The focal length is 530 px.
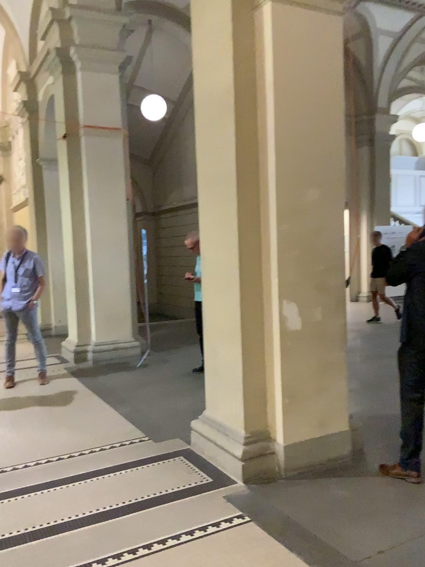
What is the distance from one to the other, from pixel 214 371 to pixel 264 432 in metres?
0.54

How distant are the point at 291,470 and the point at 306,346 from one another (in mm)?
813

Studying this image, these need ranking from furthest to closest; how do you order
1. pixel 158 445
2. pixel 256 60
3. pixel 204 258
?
pixel 158 445 → pixel 204 258 → pixel 256 60

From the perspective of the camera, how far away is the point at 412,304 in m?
3.32

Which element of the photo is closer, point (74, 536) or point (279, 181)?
point (74, 536)

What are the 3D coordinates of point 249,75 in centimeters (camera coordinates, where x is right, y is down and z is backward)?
(23, -132, -335)

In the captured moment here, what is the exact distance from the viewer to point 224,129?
342cm

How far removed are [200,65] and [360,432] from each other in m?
2.97

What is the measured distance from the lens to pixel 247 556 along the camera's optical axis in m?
2.52

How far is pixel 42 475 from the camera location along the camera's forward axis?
11.6 feet

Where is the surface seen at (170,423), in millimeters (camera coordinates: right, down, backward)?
(-361, 1203, -4515)

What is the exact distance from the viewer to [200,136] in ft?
12.2

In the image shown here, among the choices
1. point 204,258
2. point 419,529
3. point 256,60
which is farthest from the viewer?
point 204,258

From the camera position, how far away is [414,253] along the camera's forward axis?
3.29m

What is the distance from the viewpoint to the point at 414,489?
3.23m

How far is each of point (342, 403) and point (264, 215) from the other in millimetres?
1422

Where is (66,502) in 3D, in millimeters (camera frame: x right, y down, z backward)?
(-877, 1318, -3156)

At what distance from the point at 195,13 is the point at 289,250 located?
70.9 inches

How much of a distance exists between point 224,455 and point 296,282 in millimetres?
1282

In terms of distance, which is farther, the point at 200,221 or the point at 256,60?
the point at 200,221

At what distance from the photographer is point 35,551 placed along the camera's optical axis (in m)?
2.64

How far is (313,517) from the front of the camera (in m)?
2.90

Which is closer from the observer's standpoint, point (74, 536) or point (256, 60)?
point (74, 536)
